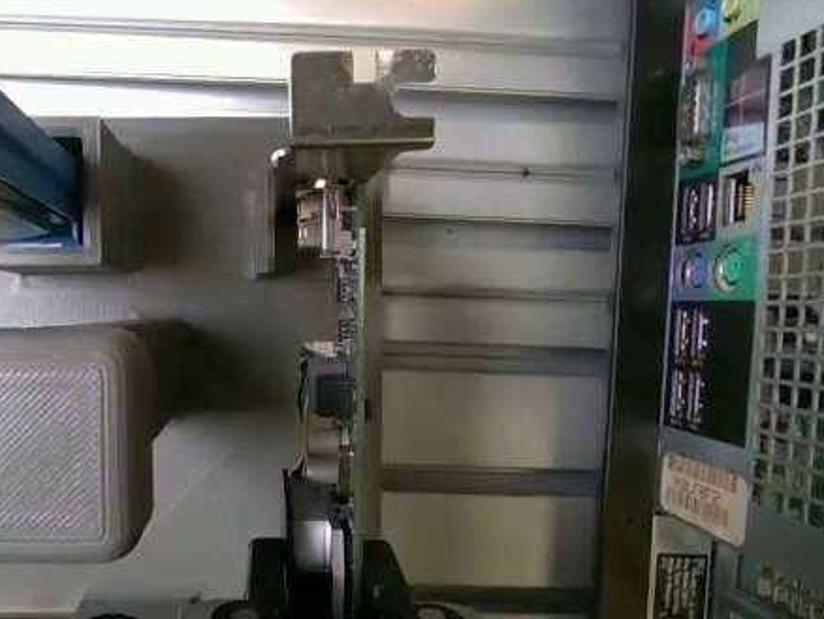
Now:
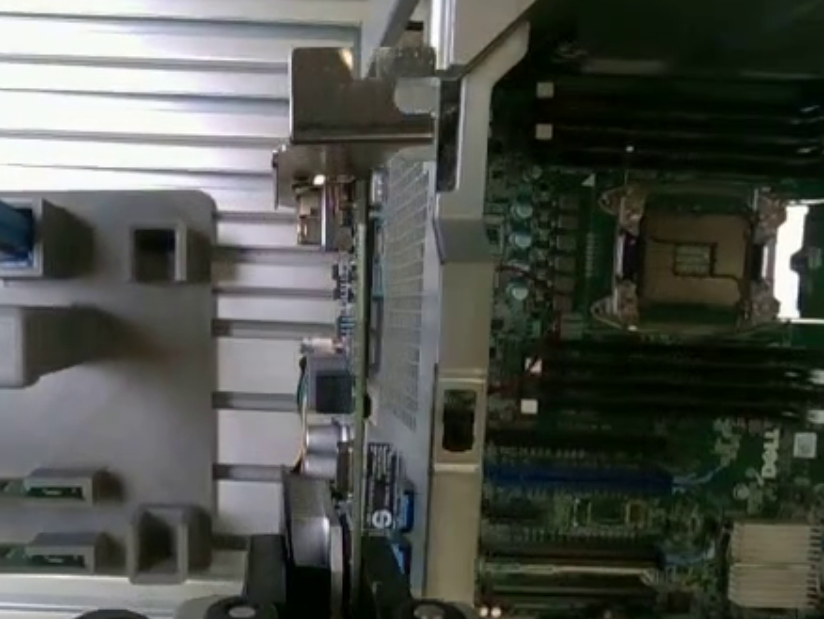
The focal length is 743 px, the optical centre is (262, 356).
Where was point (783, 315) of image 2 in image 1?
out of view
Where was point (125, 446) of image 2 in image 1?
[232, 563]
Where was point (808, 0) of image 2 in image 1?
out of view
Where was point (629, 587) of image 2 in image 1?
out of view
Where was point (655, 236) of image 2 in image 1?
out of view
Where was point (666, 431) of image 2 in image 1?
out of view
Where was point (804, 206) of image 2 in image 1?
out of view
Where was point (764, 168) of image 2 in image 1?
out of view
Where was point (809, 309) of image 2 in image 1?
out of view
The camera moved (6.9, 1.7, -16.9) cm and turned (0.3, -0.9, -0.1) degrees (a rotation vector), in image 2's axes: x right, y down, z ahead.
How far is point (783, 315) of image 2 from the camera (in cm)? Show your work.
In image 1: out of view, so can't triangulate
Depth ~ 37.0 cm
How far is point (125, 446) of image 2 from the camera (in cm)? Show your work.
In image 1: (232, 563)
Lens distortion: small
With the camera's turn undone = (232, 563) rotated by (-0.3, 0.9, 0.1) degrees = (243, 567)
Shift in y = 567 - 446 = 121 px
Pixels from centre = 567 - 356 = 211 px
Depth = (focal length * move down - pixels from centre * move ahead) / shift = (743 * 1.7 - 211 * (-16.9)) / 121 = (1263.1 - (-3565.9)) / 121 = 4829 / 121 = 39.9 cm
